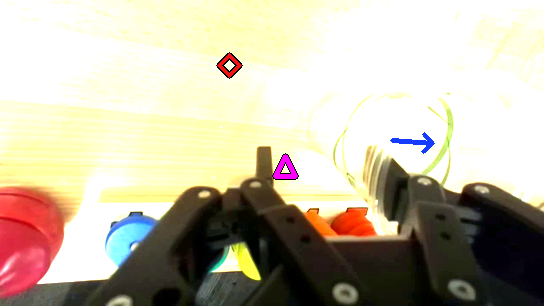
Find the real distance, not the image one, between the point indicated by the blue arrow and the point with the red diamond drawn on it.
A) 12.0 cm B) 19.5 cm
B) 19.5 cm
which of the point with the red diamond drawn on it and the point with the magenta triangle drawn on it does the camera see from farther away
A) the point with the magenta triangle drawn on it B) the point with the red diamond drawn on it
A) the point with the magenta triangle drawn on it
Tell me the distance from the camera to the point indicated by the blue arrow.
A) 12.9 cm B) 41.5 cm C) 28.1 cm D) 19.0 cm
C) 28.1 cm
